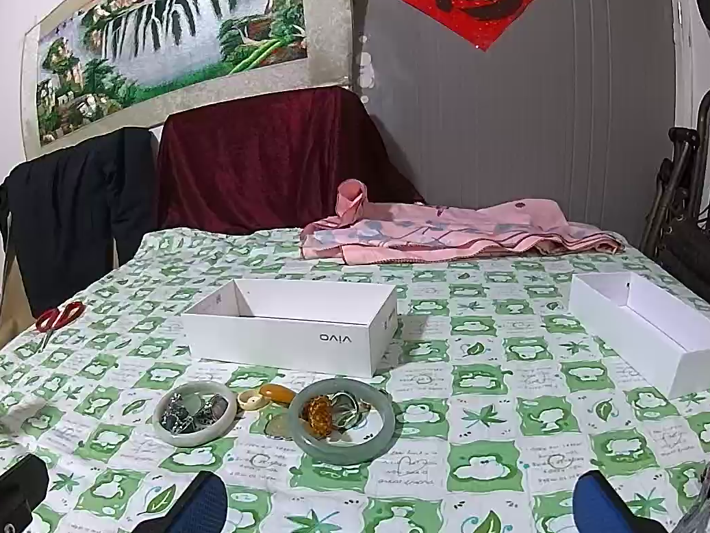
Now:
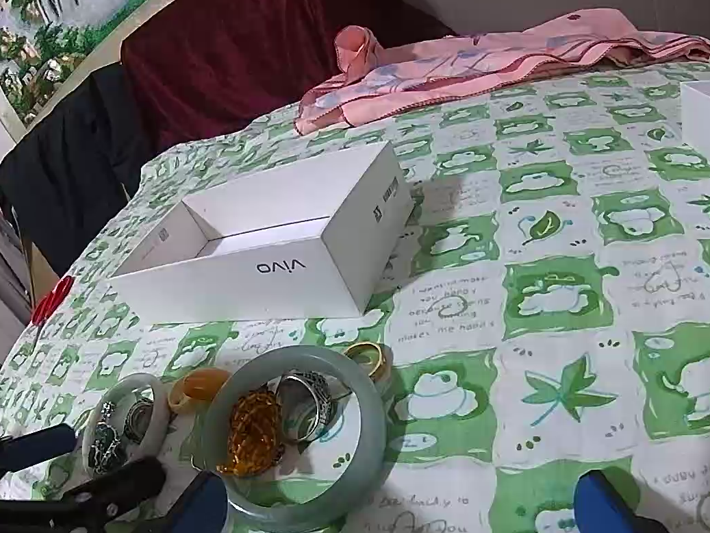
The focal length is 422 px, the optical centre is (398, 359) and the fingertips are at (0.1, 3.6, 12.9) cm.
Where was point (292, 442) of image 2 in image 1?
[335, 428]
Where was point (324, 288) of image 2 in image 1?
[357, 358]
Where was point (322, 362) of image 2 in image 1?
[362, 388]
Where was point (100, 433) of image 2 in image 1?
[171, 410]
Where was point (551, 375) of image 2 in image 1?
[475, 410]
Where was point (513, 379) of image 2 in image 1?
[457, 410]
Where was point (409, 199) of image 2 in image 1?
[395, 323]
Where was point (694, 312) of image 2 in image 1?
[550, 392]
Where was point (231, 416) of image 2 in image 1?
[305, 407]
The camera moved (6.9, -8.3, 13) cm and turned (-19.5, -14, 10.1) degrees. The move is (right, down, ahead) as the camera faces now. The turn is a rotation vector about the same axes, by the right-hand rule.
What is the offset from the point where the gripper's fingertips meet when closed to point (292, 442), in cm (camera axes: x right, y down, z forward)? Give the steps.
In image 1: (335, 428)
Lens distortion: small
Corrected for the turn = (335, 428) rotated by (19.5, 14, -10.1) degrees = (439, 284)
Shift in y = 284 - 442 = -158 px
Pixels from centre = 284 - 359 = -75 px
Depth = (focal length * move down - pixels from centre * move ahead) / shift = (422 * (-8.3) - (-75) * 13) / (-158) = (-3502.6 - (-975)) / (-158) = -2527.6 / (-158) = 16.0 cm
Right of the camera ~ -4.2 cm
Down from the camera ~ 3.2 cm
From the fingertips = (right, down, depth) - fingertips = (-4.2, 3.2, 16.0) - (0.1, 3.6, 12.9) = (-4.3, -0.4, 3.1) cm
Between the fingers? no
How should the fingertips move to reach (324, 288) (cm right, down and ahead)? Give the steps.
In image 1: (357, 358)
Lens distortion: small
Corrected for the turn = (357, 358) rotated by (19.5, 14, -10.1) degrees = (449, 206)
Shift in x = 449 - 324 = 125 px
Pixels from centre = 449 - 398 = 51 px
Depth = (focal length * move right - pixels from centre * move ahead) / shift = (422 * 6.9 - 51 * 13) / 125 = (2911.8 - 663) / 125 = 2248.8 / 125 = 18.0 cm
Right of the camera ~ -3.3 cm
Down from the camera ~ -3.1 cm
From the fingertips = (right, down, depth) - fingertips = (-3.3, -3.1, 18.0) - (0.1, 3.6, 12.9) = (-3.4, -6.7, 5.1) cm
Between the fingers? no
